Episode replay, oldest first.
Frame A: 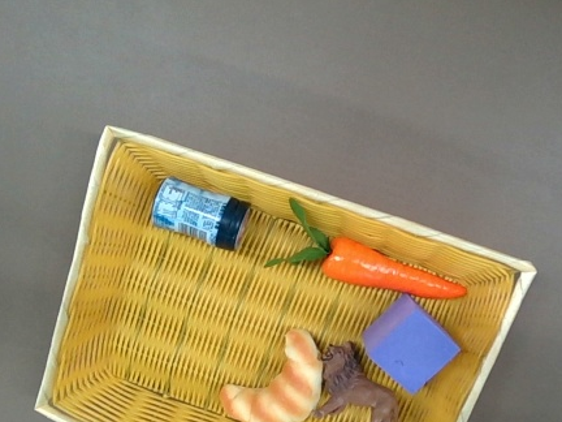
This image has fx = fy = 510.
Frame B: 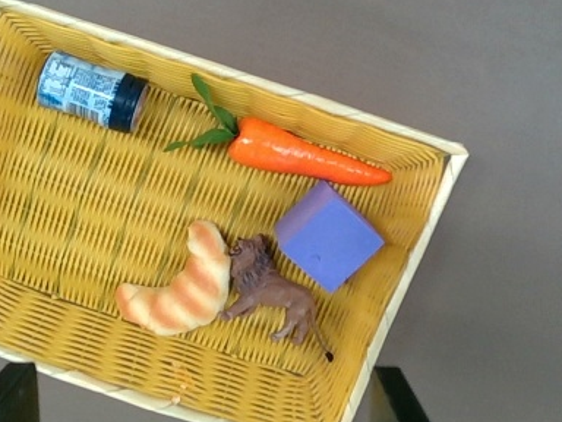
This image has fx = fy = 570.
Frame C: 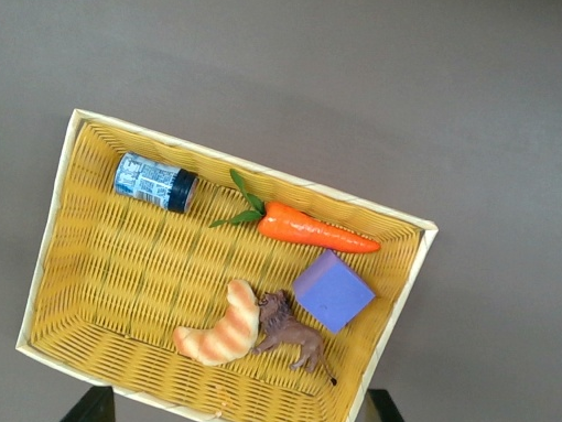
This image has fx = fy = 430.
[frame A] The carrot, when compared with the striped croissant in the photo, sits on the right.
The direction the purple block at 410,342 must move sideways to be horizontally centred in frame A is left.
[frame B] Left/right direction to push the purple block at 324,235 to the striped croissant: left.
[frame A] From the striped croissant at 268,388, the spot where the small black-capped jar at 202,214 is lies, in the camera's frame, 5.2 cm left, 16.6 cm up and 5.6 cm back.
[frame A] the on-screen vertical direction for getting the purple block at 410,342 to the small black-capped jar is up
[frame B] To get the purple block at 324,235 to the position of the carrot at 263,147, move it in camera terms 4.8 cm left, 7.0 cm up and 1.6 cm forward.
